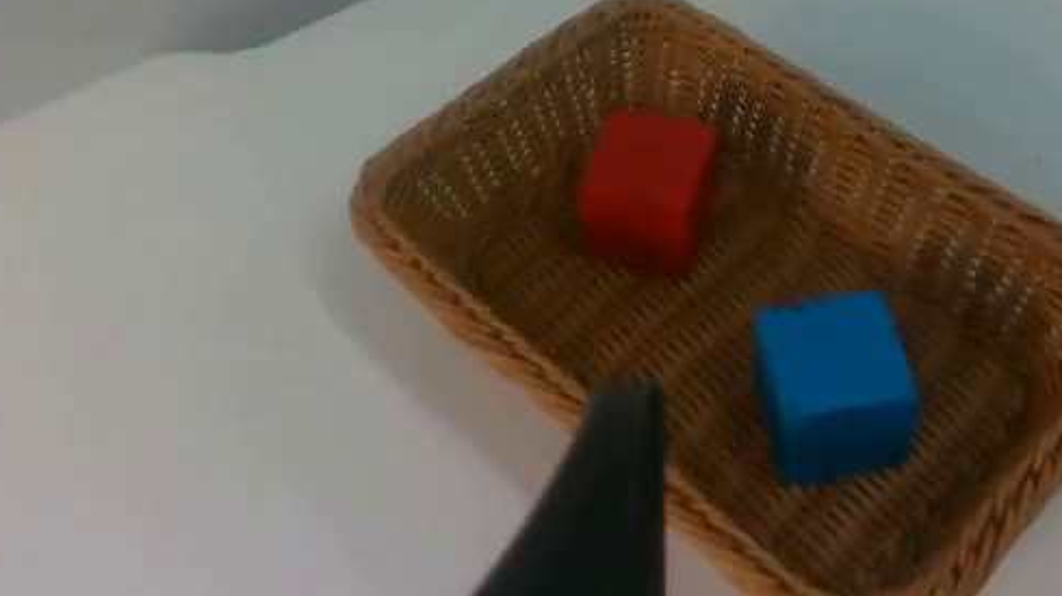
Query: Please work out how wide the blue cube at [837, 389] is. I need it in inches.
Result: 2.2 inches
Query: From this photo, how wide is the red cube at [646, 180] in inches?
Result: 2.1 inches
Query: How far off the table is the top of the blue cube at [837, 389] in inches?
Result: 2.5 inches
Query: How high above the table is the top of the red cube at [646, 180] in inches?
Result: 2.6 inches
